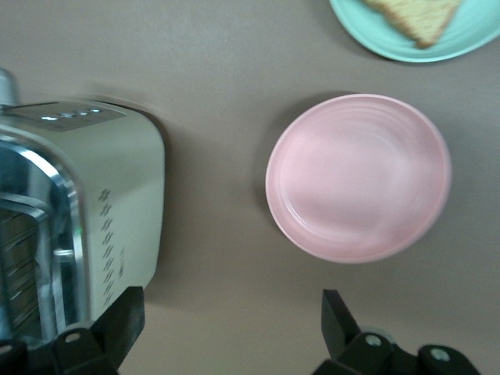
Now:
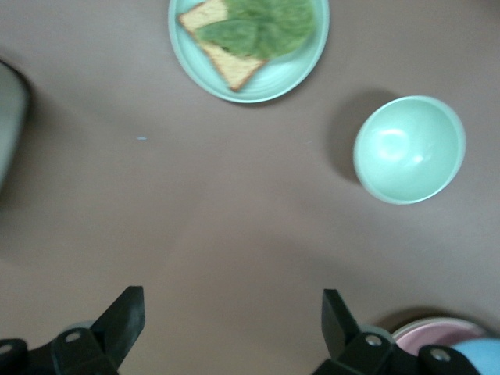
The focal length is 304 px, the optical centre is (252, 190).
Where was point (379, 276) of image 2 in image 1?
out of view
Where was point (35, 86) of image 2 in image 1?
[167, 121]
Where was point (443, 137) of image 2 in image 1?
out of view
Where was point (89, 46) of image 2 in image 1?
[216, 52]
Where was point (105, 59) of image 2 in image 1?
[239, 62]
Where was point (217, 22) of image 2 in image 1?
out of view
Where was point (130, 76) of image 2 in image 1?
[275, 72]
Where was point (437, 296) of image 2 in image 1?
out of view
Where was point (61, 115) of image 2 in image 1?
[203, 146]
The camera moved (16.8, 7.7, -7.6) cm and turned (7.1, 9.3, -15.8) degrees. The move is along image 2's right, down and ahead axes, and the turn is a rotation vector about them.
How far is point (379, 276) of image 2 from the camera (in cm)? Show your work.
In image 1: out of view, so can't triangulate
Estimated depth ≈ 47.2 cm
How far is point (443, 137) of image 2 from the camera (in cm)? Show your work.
In image 1: out of view, so can't triangulate
Estimated depth ≈ 38.9 cm
